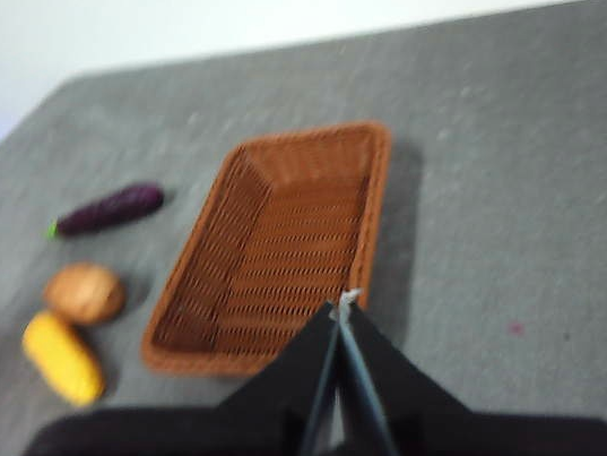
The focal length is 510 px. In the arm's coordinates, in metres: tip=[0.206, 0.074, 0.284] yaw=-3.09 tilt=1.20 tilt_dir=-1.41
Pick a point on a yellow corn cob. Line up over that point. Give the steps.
Yellow corn cob: pixel (69, 368)
Where the gripper would land: below the picture
Gap right in the picture ≈ -0.330 m
Gap up in the picture ≈ 0.167 m
Picture right, in the arm's axes = (cos(yaw), sin(yaw)) = (cos(-3.09), sin(-3.09)) = (-0.999, -0.052)
Picture up, in the arm's axes = (-sin(yaw), cos(yaw)) = (0.052, -0.999)
Move = gap right * picture right + gap up * picture up = -0.330 * (-0.999, -0.052) + 0.167 * (0.052, -0.999) = (0.338, -0.150) m
Goal = tip + move = (0.206, 0.074) + (0.338, -0.150) = (0.544, -0.076) m
Distance to move = sqrt(0.338^2 + (-0.150)^2) = 0.370 m
Lined up before the move (within 0.02 m)? 0.370 >= 0.02, so no
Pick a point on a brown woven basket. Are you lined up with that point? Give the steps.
Brown woven basket: pixel (283, 238)
Where the gripper would land: below the picture
Gap right in the picture ≈ -0.136 m
Gap up in the picture ≈ 0.294 m
Picture right, in the arm's axes = (cos(yaw), sin(yaw)) = (cos(-3.09), sin(-3.09)) = (-0.999, -0.052)
Picture up, in the arm's axes = (-sin(yaw), cos(yaw)) = (0.052, -0.999)
Move = gap right * picture right + gap up * picture up = -0.136 * (-0.999, -0.052) + 0.294 * (0.052, -0.999) = (0.151, -0.287) m
Goal = tip + move = (0.206, 0.074) + (0.151, -0.287) = (0.357, -0.213) m
Distance to move = sqrt(0.151^2 + (-0.287)^2) = 0.324 m
Lined up (within 0.02 m)? 0.324 >= 0.02, so no
